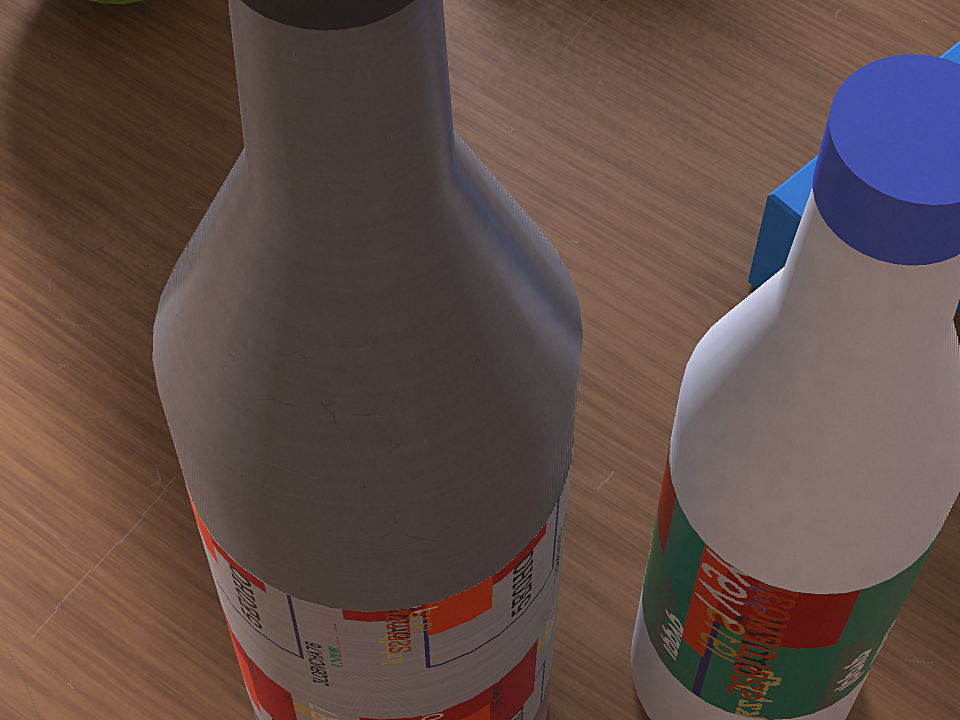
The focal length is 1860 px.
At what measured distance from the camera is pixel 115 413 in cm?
53.2

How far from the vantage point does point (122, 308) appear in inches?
21.66

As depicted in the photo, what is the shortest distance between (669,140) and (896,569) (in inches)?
9.20

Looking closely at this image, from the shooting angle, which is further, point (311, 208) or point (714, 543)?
point (714, 543)

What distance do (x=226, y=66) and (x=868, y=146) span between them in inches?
13.43

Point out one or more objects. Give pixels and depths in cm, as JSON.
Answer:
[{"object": "bottle", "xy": [817, 428], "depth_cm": 34.2}]

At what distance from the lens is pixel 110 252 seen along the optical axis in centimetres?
56.0

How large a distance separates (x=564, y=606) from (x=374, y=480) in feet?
0.683

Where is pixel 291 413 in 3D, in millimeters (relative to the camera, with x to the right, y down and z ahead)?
(-30, 9, 297)

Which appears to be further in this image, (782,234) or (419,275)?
(782,234)

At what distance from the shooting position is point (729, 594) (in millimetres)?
394

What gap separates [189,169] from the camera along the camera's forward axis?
576 millimetres

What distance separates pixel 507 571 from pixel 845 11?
325 millimetres

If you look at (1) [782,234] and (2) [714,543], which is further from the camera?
(1) [782,234]

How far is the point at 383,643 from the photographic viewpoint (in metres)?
0.353

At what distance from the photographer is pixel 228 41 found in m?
0.602

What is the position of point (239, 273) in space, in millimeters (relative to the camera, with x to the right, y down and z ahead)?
(-37, -13, 289)

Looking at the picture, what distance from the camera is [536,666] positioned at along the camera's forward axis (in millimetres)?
414
